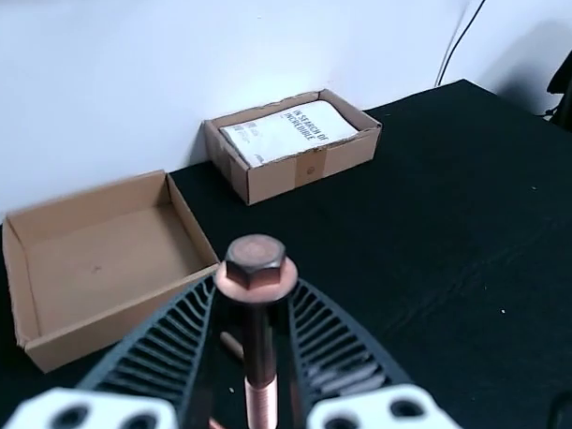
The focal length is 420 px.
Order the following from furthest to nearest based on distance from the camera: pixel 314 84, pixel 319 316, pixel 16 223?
1. pixel 314 84
2. pixel 16 223
3. pixel 319 316

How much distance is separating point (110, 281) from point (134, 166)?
0.151 m

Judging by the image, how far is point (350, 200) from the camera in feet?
1.581

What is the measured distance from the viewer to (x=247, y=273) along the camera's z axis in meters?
0.111

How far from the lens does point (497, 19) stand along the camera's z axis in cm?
68.1

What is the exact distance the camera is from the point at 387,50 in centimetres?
59.0

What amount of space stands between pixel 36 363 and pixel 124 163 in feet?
0.760

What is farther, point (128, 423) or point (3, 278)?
point (3, 278)

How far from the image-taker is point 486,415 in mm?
314

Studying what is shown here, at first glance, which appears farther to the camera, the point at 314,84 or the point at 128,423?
the point at 314,84

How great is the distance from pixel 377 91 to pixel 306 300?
1.882ft

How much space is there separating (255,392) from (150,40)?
0.372m

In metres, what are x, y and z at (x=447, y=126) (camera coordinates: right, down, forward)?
(0.230, -0.125, 0.605)

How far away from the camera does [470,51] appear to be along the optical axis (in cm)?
69.1

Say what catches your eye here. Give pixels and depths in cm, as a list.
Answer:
- copper bolt (257, 272): 11.1 cm

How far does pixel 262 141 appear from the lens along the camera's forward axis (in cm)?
49.1

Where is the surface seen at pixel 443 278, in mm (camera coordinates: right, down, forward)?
(150, 61, 405)

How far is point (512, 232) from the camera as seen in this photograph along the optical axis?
454mm
